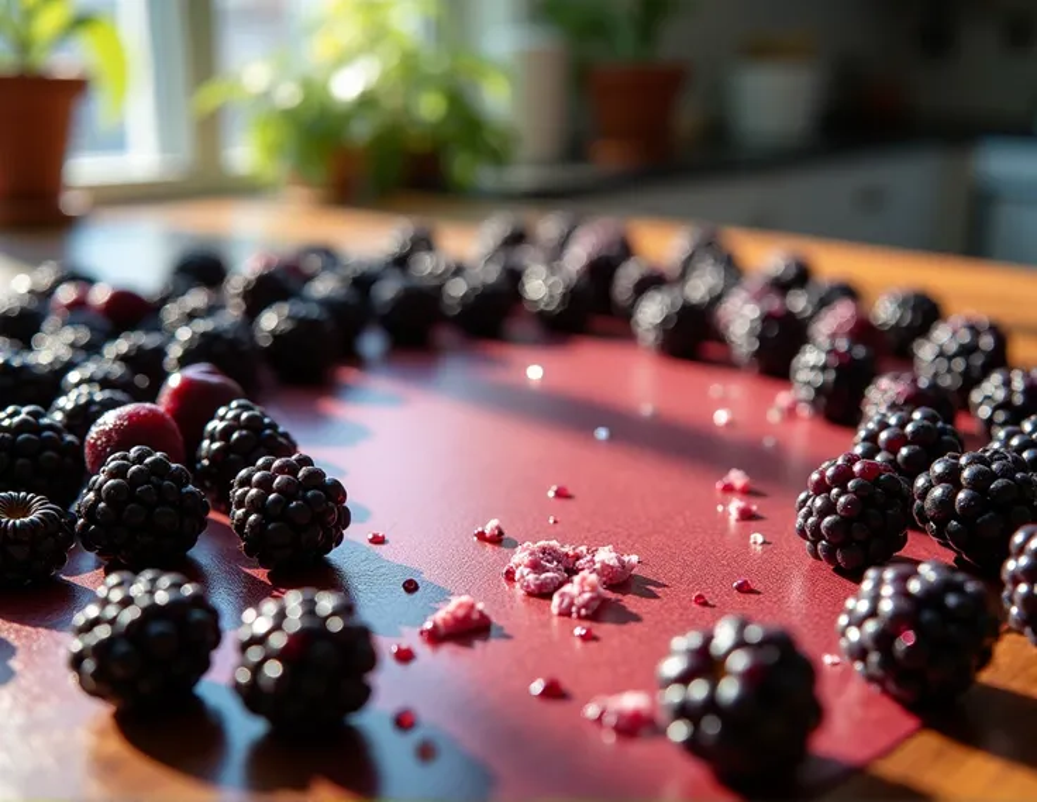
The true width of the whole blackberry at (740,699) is 2.3 centimeters.
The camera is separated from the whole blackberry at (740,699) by 25.7 centimeters.
